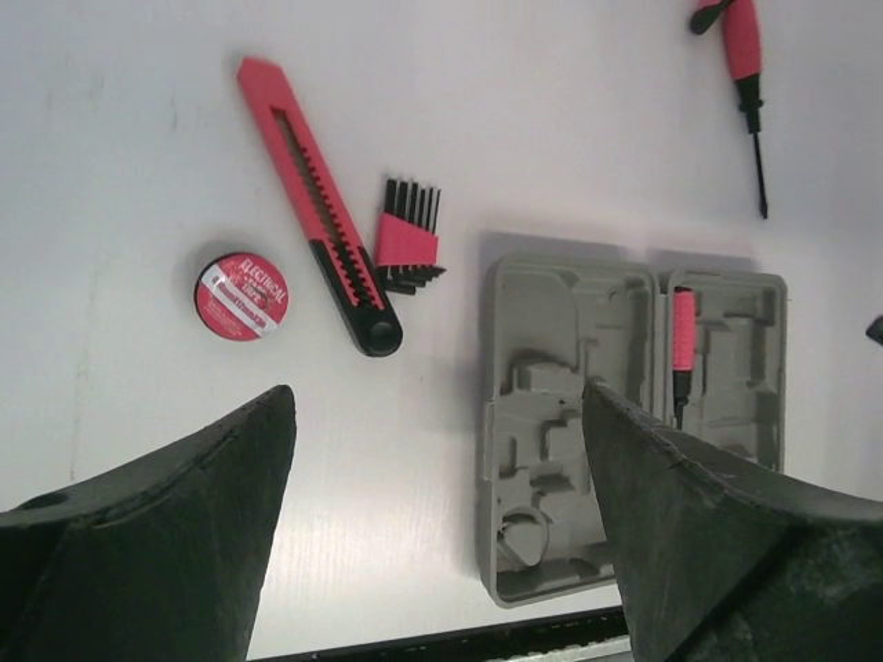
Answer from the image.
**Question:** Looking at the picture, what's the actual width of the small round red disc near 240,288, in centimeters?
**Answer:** About 4.2 centimeters.

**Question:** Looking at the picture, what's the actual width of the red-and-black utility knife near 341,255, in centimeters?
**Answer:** About 2.4 centimeters.

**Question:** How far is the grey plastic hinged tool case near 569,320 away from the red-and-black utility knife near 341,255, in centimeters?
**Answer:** 15.0 centimeters or so.

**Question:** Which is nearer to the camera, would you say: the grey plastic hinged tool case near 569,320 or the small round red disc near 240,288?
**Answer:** Going with the small round red disc.

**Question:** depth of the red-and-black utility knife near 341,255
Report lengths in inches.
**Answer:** 10.8 inches, roughly.

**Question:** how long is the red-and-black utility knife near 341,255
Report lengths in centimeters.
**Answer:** close to 16.0 centimeters

